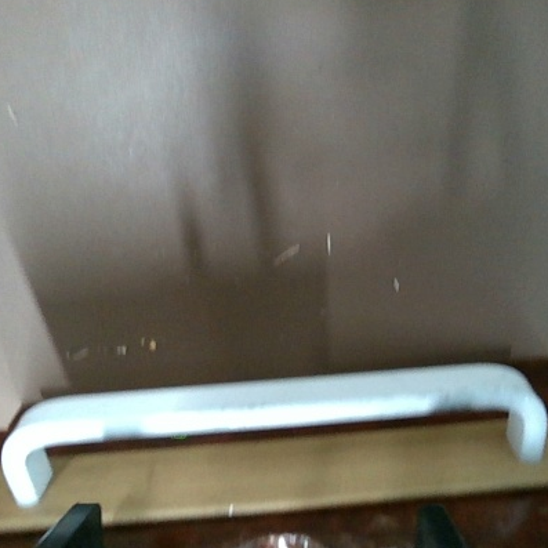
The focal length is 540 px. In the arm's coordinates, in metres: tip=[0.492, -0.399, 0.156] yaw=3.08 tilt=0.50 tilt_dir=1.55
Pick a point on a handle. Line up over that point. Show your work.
Handle: at (275, 409)
Where the gripper would land: (262, 428)
Offset right in the picture ≈ 0.005 m
Offset up in the picture ≈ 0.008 m
Picture right, in the arm's axes = (cos(yaw), sin(yaw)) = (cos(3.08), sin(3.08)) = (-0.998, 0.062)
Picture up, in the arm's axes = (-sin(yaw), cos(yaw)) = (-0.062, -0.998)
Move = offset right * picture right + offset up * picture up = 0.005 * (-0.998, 0.062) + 0.008 * (-0.062, -0.998) = (-0.005, -0.008) m
Target = tip + move = (0.492, -0.399) + (-0.005, -0.008) = (0.487, -0.407) m
Distance to move = sqrt((-0.005)^2 + (-0.008)^2) = 0.009 m
Lined up to begin with (within 0.02 m)? 0.009 < 0.02, so yes
